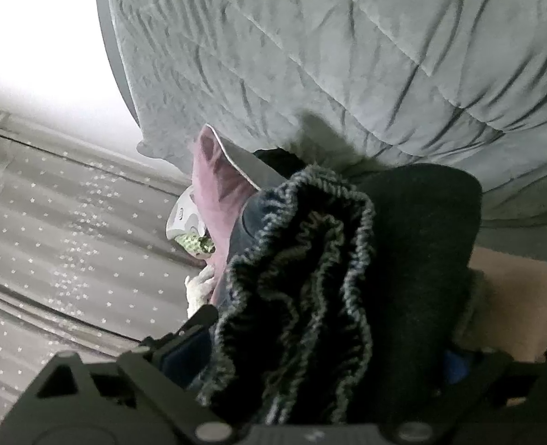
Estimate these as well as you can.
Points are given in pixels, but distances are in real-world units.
How far does point (149, 173) sit from point (176, 305)? A rough figure will do. A straight line from point (176, 305) to point (149, 173) would be 1.0 m long.
Point (183, 228) or point (176, 305), which one's closer? From the camera's viewpoint, the closer of point (176, 305) and point (183, 228) is point (183, 228).
Camera-wise, point (163, 297) or point (439, 146), which is closer? Of point (163, 297) and point (439, 146), the camera is closer to point (439, 146).
